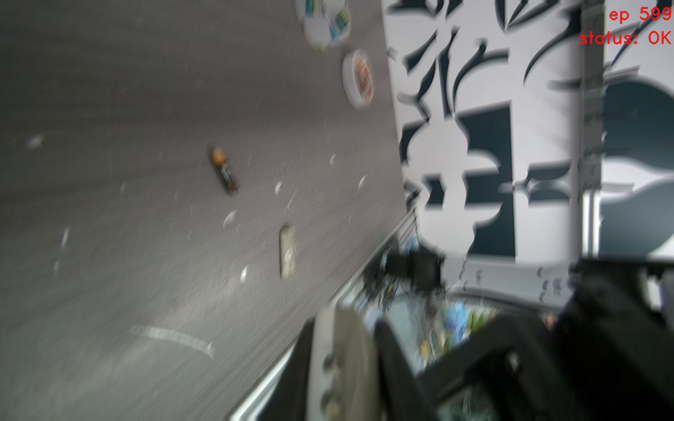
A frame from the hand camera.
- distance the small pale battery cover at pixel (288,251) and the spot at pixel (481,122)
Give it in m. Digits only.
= 0.638
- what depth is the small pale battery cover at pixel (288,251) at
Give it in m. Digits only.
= 0.316
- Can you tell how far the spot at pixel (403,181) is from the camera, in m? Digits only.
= 0.752
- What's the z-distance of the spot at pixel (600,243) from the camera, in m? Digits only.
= 0.597
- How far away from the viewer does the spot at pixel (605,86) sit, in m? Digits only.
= 0.526
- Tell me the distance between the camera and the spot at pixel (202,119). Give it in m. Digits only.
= 0.230
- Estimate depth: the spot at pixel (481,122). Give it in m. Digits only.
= 0.664
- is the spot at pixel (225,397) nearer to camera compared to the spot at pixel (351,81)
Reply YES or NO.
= YES
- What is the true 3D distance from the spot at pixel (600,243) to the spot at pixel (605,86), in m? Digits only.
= 0.356
